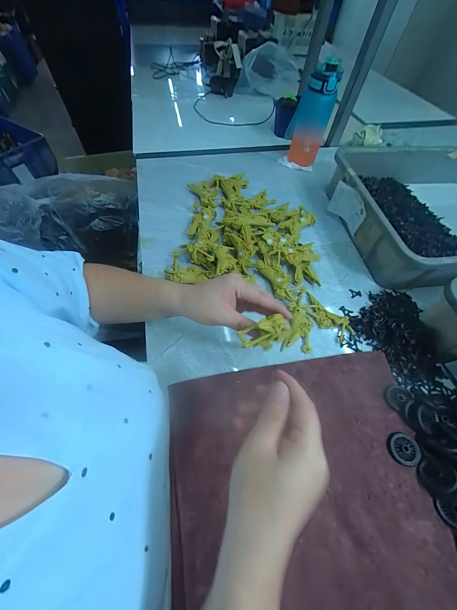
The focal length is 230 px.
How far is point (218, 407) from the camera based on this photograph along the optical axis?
324 mm

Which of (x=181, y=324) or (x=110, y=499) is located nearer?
(x=110, y=499)

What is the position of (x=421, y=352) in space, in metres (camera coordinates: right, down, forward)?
(0.316, 0.078, 0.382)

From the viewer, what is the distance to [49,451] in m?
0.164

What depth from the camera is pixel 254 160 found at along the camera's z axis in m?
0.723

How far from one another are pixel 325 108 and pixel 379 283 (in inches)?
18.00

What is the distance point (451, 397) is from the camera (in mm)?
359

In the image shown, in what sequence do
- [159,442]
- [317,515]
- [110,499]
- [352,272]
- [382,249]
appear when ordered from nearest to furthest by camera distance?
1. [110,499]
2. [159,442]
3. [317,515]
4. [382,249]
5. [352,272]

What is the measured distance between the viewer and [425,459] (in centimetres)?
30.5

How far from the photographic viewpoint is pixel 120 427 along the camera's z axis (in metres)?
0.215

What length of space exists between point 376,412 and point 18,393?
41.1cm

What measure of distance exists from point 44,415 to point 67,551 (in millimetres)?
85

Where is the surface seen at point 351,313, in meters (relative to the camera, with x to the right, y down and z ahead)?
(0.225, 0.016, 0.428)

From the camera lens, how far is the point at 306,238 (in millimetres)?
534

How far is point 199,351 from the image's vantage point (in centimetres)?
37.8

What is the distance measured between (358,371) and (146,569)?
34.1 cm

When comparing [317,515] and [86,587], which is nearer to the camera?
[86,587]

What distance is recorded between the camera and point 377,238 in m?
0.445

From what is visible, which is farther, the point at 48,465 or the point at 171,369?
the point at 171,369

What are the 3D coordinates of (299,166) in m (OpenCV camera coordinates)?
(0.206, -0.400, 0.678)

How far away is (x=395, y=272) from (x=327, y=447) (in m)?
0.322

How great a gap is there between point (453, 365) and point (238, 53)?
4.279 ft

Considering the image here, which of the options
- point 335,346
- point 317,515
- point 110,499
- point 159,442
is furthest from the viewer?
point 335,346
